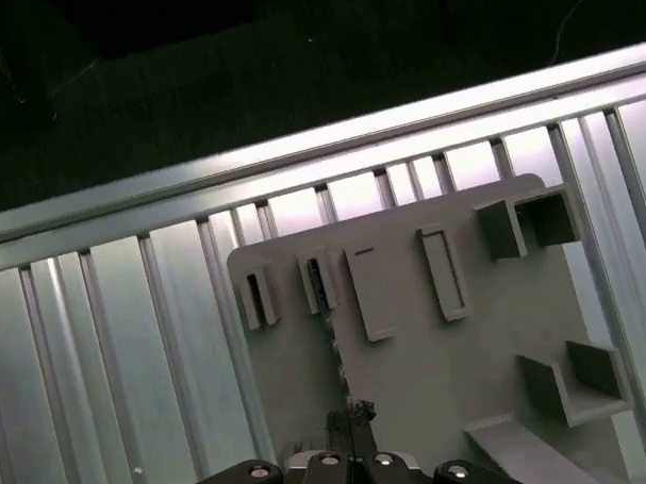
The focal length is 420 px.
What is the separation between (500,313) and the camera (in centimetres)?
26.2

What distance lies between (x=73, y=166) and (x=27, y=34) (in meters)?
0.372

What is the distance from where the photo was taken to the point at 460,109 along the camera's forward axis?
277 mm

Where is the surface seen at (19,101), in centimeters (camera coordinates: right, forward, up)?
(-79.1, 108.7, 36.6)

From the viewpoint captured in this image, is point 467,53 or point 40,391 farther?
point 467,53

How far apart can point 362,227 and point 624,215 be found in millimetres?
173

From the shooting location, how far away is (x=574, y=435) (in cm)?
25.7

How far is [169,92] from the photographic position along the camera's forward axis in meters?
1.102

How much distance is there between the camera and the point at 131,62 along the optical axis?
1.105 m

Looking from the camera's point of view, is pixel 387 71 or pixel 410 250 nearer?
pixel 410 250

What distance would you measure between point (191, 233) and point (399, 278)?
0.443ft

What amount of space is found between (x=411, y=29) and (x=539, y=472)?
3.838ft

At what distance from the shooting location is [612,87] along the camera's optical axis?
28.2 centimetres

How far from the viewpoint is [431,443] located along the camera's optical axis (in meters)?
0.256

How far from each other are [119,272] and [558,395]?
10.49 inches

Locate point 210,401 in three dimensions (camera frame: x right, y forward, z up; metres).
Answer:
(-0.071, 0.261, -0.100)

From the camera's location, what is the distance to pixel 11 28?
109.9 cm

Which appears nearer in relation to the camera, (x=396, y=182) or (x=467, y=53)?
(x=396, y=182)

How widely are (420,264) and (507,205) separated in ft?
0.203

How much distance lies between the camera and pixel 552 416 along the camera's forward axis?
0.766ft

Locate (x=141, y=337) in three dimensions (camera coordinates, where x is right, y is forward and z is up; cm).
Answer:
(-11.5, 26.3, -6.1)
